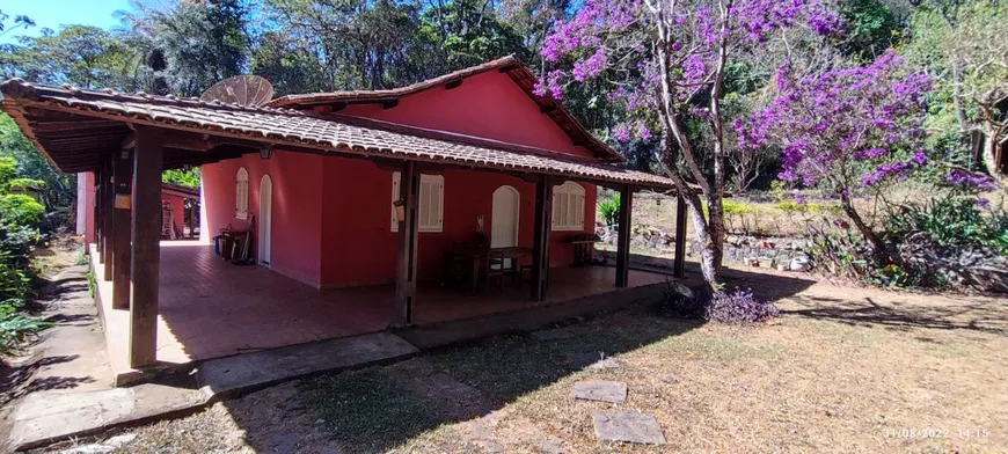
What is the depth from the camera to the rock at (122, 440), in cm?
336.9
